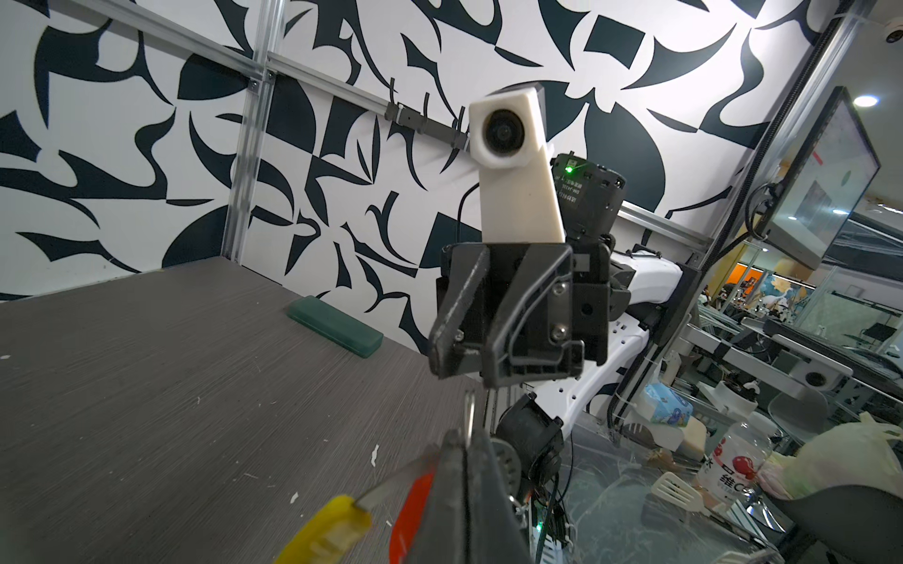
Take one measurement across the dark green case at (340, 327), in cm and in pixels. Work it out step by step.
Actual size ≈ 20.5 cm
Edges: (292, 301), (378, 348)
Size in pixels = √((378 − 292)² + (348 − 301)²) = 98 px
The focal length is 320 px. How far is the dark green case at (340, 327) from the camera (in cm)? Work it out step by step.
Distance = focal length × actual size / size in pixels = 320 × 20.5 / 98 = 66.9 cm
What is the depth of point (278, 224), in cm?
79.4
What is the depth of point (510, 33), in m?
0.628
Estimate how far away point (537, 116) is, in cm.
15.2
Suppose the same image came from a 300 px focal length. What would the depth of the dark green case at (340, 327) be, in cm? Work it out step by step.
Distance = focal length × actual size / size in pixels = 300 × 20.5 / 98 = 62.8 cm
